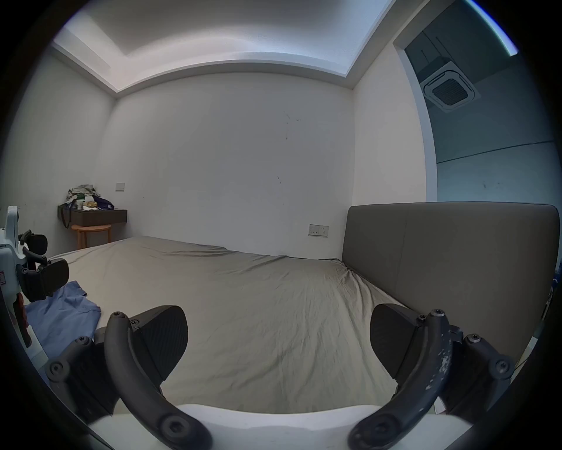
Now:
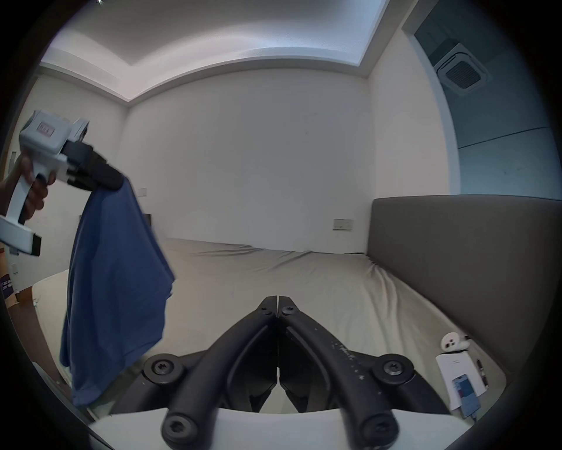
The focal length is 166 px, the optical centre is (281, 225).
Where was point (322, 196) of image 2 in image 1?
[299, 201]
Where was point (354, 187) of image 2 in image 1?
[331, 193]
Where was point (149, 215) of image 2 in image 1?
[126, 211]
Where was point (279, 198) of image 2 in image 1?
[255, 201]
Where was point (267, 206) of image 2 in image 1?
[243, 208]
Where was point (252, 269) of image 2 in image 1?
[224, 271]
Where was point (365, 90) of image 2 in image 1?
[350, 101]
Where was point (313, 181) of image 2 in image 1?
[290, 186]
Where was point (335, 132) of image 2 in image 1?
[317, 139]
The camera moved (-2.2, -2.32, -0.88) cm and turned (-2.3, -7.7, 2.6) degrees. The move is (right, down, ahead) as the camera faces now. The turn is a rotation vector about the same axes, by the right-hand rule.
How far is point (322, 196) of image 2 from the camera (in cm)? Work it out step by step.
Match in image 1: (299, 201)
Lens distortion: small
With the camera's turn undone = (299, 201) rotated by (2.3, 7.7, -2.6) degrees = (321, 192)
Parallax in y = 192 - 196 = -4 px, too small to triangulate
Depth ≈ 137.4 cm
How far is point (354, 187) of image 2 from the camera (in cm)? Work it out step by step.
Match in image 1: (331, 193)
Lens distortion: too large to triangulate
Depth ≈ 134.2 cm
